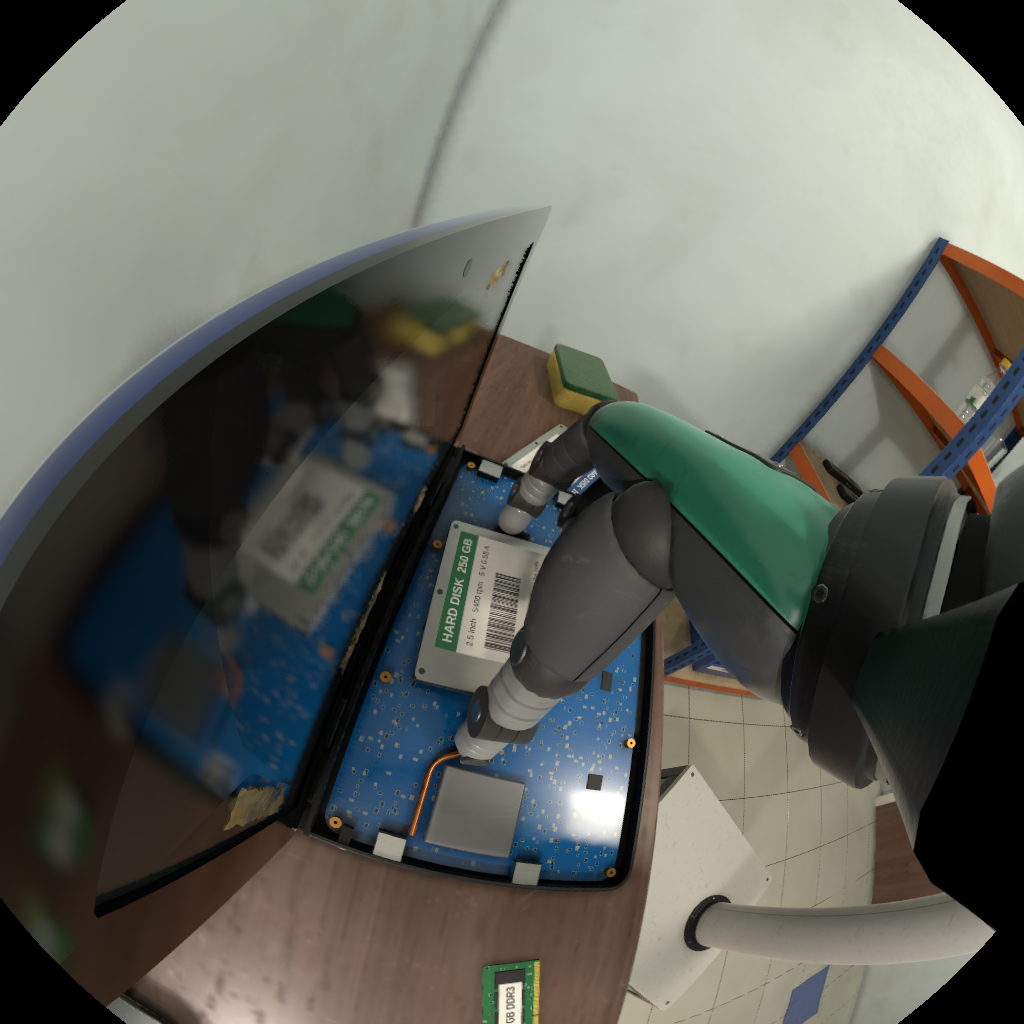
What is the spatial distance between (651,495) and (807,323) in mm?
912

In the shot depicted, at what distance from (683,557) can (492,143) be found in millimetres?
822

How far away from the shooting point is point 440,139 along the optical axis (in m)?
0.49

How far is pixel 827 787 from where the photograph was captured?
3.344ft

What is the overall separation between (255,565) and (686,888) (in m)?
1.02

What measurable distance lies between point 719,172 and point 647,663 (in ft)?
2.71

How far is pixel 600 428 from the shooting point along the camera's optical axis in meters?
0.14

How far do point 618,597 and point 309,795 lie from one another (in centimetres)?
15.3

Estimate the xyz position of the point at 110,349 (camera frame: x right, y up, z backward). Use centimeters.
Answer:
(-31.4, 12.7, -16.3)

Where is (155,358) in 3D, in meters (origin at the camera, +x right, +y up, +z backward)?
(-0.025, 0.011, -0.017)

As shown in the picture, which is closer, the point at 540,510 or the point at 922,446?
the point at 540,510

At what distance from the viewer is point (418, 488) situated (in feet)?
0.55

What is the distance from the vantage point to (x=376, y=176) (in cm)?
40.4

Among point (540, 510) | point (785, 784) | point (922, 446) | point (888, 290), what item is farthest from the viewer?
point (785, 784)

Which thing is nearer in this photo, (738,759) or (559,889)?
(559,889)

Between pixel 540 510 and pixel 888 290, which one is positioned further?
pixel 888 290

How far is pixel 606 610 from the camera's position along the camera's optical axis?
0.319ft

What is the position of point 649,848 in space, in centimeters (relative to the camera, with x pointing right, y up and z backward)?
(8.1, -19.9, -15.7)

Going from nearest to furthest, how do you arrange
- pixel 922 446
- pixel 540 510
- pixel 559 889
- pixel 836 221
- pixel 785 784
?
pixel 559 889
pixel 540 510
pixel 836 221
pixel 922 446
pixel 785 784

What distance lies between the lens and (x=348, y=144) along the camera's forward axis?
0.979ft

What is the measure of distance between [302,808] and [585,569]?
150 millimetres

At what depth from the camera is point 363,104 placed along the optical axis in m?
0.26

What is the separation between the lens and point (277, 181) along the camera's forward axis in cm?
24.3
